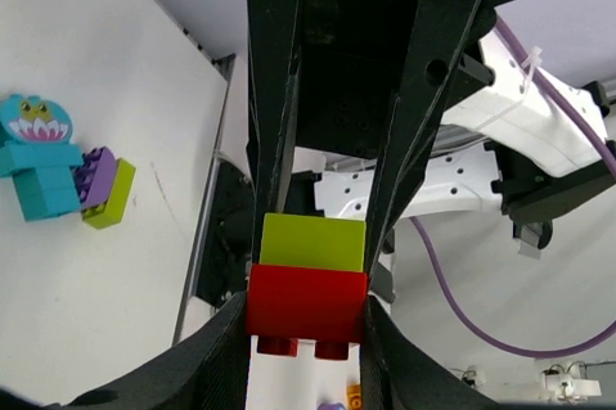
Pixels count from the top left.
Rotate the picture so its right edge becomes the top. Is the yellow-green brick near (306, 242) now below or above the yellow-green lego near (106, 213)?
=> above
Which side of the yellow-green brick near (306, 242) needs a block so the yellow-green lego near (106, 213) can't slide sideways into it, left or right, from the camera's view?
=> left
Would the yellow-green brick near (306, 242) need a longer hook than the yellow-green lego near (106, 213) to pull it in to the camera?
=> no
